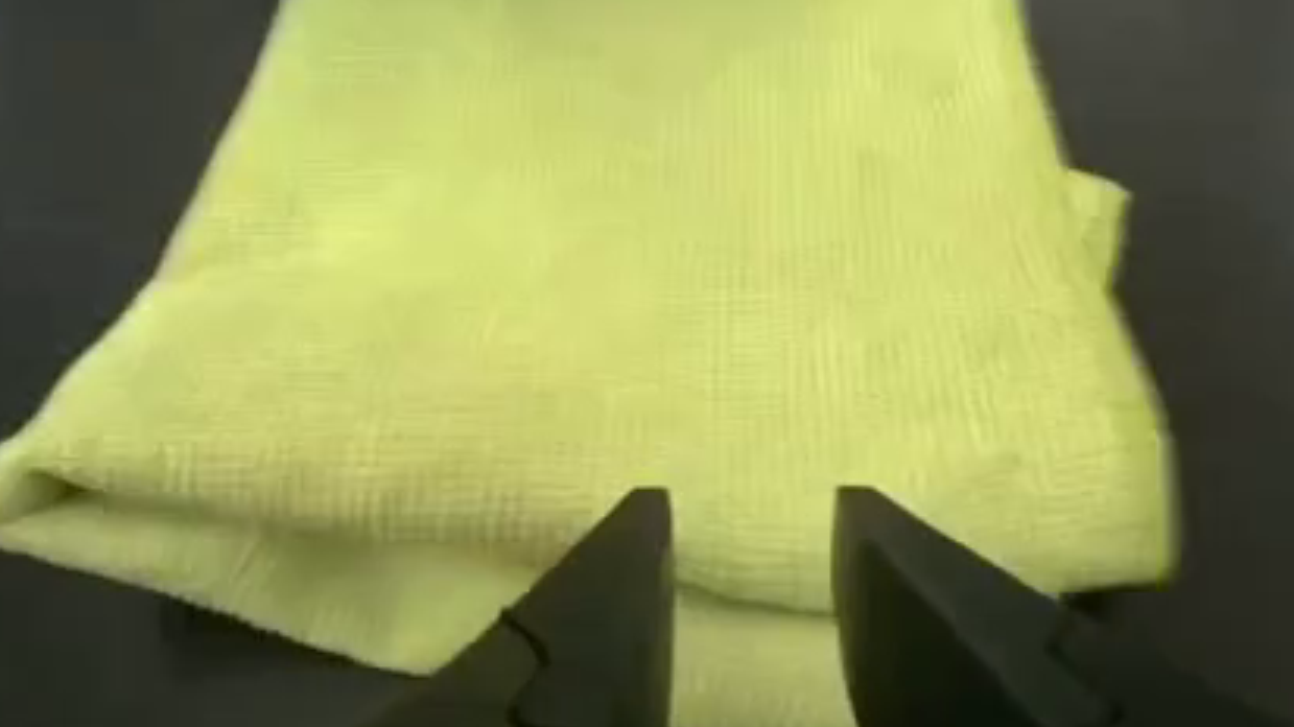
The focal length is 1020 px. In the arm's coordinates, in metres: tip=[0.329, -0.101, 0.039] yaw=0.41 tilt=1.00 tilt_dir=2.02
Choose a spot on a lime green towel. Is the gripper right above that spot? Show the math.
Lime green towel: at (628, 261)
Where the gripper would land: (750, 685)
Offset right in the picture: about -0.020 m
Offset up in the picture: about 0.083 m
Picture right, in the arm's axes = (cos(yaw), sin(yaw)) = (cos(0.41), sin(0.41)) = (0.917, 0.399)
Picture up, in the arm's axes = (-sin(yaw), cos(yaw)) = (-0.399, 0.917)
Move = offset right * picture right + offset up * picture up = -0.020 * (0.917, 0.399) + 0.083 * (-0.399, 0.917) = (-0.051, 0.068) m
Target = tip + move = (0.329, -0.101) + (-0.051, 0.068) = (0.278, -0.033) m
Distance to move = sqrt((-0.051)^2 + 0.068^2) = 0.085 m
Lined up (within 0.02 m)? 0.085 >= 0.02, so no
